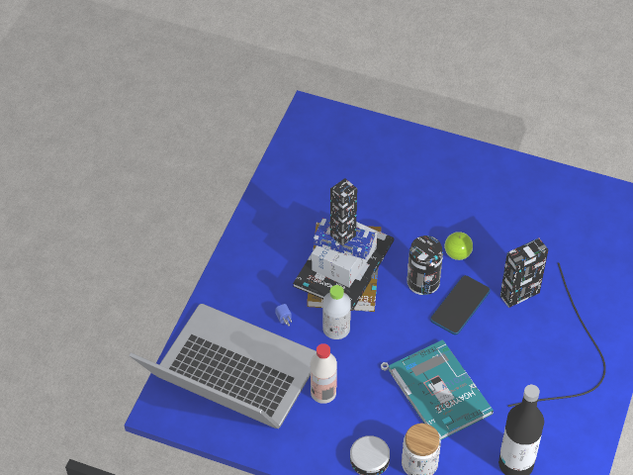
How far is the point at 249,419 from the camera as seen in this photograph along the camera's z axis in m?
3.24

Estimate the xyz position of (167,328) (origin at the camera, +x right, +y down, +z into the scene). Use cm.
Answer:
(-44.9, 27.3, 445.6)

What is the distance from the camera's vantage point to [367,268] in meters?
3.44

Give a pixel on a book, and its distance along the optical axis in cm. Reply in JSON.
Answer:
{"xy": [440, 390], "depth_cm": 326.0}

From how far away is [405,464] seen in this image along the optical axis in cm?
313.3

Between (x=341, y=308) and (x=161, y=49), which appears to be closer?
(x=341, y=308)

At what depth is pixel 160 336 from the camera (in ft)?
14.56

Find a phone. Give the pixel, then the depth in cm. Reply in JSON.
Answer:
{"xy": [460, 305], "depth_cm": 340.7}

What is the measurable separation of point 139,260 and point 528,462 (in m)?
1.85

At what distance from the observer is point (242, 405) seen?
9.992ft

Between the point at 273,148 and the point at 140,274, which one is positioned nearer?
the point at 273,148

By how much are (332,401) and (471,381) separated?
0.31 metres

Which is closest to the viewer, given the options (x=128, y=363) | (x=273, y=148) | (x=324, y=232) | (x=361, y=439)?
(x=361, y=439)

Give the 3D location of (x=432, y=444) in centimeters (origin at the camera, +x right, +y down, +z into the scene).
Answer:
(24.2, 43.1, 307.0)

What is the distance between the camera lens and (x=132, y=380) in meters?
4.35

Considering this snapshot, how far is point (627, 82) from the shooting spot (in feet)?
16.55

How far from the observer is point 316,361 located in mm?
3156

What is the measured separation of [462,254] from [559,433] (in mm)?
493

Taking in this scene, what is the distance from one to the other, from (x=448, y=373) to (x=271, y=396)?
1.303 ft
